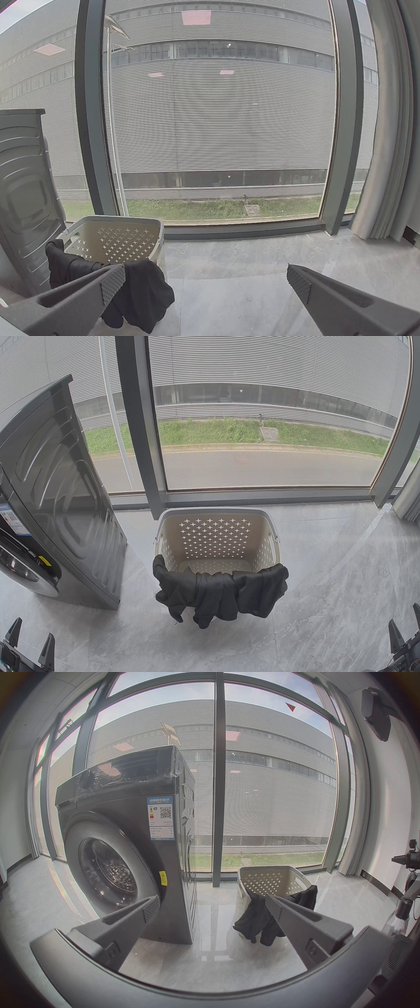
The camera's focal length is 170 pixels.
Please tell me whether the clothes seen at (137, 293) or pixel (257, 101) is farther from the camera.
pixel (257, 101)
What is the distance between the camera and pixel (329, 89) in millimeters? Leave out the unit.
915
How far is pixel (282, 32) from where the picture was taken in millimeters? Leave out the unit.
812
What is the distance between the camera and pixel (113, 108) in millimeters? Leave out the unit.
877
